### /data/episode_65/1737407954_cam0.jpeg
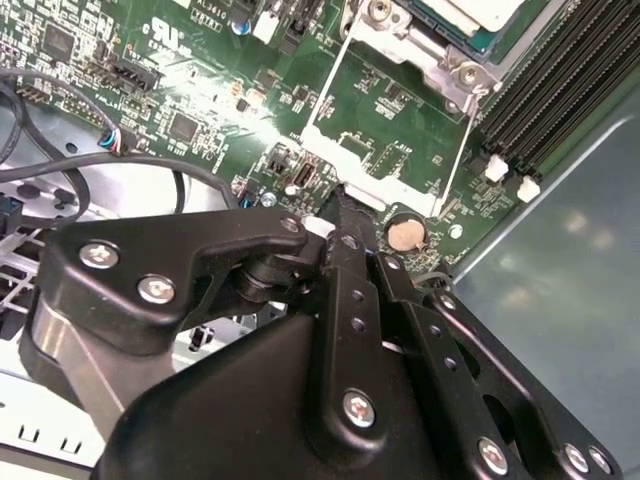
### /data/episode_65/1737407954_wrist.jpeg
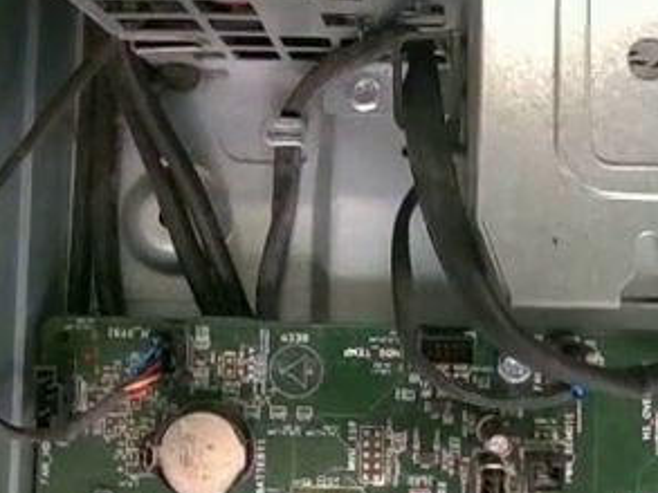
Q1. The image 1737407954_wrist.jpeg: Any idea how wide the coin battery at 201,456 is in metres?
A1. Roughly 0.020 m.

